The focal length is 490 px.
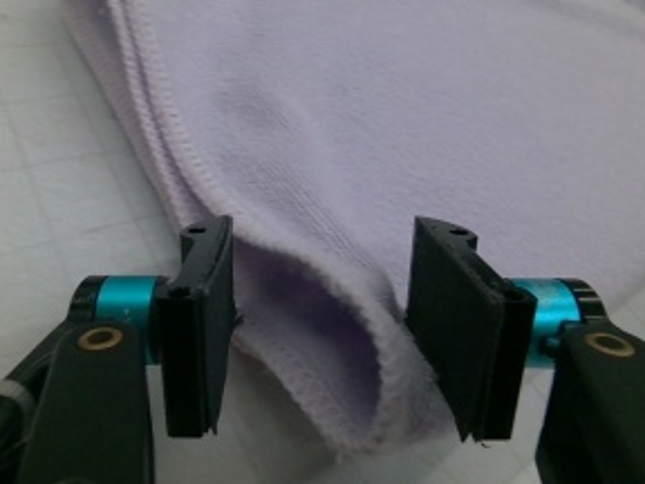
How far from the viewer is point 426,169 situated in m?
0.173

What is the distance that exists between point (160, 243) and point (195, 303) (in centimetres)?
5.2

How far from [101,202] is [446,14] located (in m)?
0.191

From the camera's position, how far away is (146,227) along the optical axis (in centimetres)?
11.7

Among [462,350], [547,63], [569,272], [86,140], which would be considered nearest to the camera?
[462,350]

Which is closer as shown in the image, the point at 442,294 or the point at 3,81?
the point at 442,294

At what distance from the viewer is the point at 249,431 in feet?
0.336

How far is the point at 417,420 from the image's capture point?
0.288ft

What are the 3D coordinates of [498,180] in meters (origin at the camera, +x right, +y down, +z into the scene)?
(0.064, -0.023, 0.186)

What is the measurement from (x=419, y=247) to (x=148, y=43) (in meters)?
0.084

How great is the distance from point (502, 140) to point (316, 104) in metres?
0.083

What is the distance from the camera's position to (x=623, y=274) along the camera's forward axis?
18.6 centimetres

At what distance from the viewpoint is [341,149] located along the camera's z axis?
0.159 m

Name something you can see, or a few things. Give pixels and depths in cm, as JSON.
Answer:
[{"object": "towel", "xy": [428, 99], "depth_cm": 19.4}, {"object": "cloth", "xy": [316, 334], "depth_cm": 9.5}]

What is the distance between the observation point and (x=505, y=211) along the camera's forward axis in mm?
178

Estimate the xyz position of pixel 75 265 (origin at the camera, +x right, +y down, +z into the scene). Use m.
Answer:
(-0.057, 0.005, 0.107)

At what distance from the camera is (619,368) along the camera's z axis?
0.214ft

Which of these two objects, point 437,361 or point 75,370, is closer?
point 75,370
